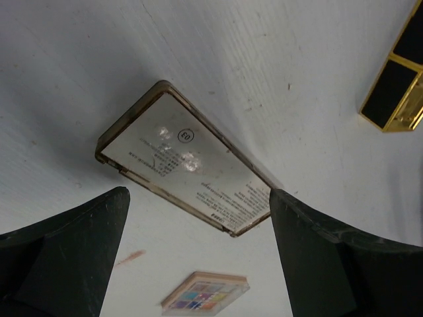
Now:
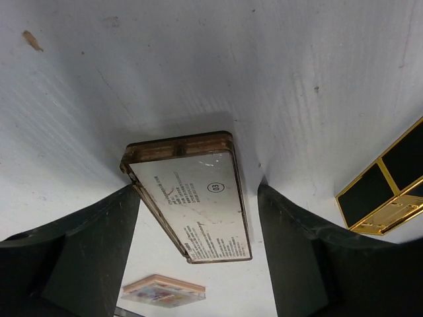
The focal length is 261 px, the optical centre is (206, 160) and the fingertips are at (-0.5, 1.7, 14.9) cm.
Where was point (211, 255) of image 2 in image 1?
[246, 217]
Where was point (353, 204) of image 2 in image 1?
[380, 106]
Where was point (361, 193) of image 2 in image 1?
[384, 91]
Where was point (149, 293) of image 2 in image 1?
[190, 300]
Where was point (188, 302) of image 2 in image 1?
[232, 300]
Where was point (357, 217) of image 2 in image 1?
[388, 115]
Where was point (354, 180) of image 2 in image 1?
[373, 84]
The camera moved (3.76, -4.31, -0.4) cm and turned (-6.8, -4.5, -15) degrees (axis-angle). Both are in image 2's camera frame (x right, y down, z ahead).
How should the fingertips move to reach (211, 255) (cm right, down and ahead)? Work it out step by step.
Match in image 1: (246, 217)
Lens distortion: small
Corrected for the turn = (246, 217) rotated by (6.8, 4.5, 15) degrees = (254, 197)
Disparity in y = 197 - 255 = -58 px
Pixels from centre = 197 - 160 = 37 px
Depth = (focal length * move down - pixels from centre * move ahead) / disparity = (261 * (-4.31) - 37 * (-0.4)) / (-58) = (-1124.91 - (-14.8)) / (-58) = -1110.11 / (-58) = 19.1 cm
Right of the camera = (x - centre x) * depth / focal length = (211 - 206) * 19.1 / 261 = 0.4 cm
Down from the camera = (y - centre y) * depth / focal length = (255 - 160) * 19.1 / 261 = 7.0 cm
From the fingertips = (right, down, depth) - fingertips = (0.4, 7.0, 19.1) - (-0.5, 1.7, 14.9) = (0.9, 5.3, 4.2) cm
Is that point where the fingertips would close? no
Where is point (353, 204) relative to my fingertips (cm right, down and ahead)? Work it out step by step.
Match in image 1: (380, 106)
Lens distortion: small
Corrected for the turn = (380, 106) rotated by (6.8, 4.5, 15) degrees = (429, 123)
Disparity in y = 123 - 204 = -81 px
Pixels from centre = 123 - 160 = -37 px
Depth = (focal length * move down - pixels from centre * move ahead) / disparity = (261 * (-4.31) - (-37) * (-0.4)) / (-81) = (-1124.91 - 14.8) / (-81) = -1139.71 / (-81) = 14.1 cm
Right of the camera = (x - centre x) * depth / focal length = (353 - 206) * 14.1 / 261 = 7.9 cm
Down from the camera = (y - centre y) * depth / focal length = (204 - 160) * 14.1 / 261 = 2.4 cm
From the fingertips = (right, down, depth) - fingertips = (7.9, 2.4, 14.1) - (-0.5, 1.7, 14.9) = (8.4, 0.7, -0.8) cm
Is that point where the fingertips would close? no
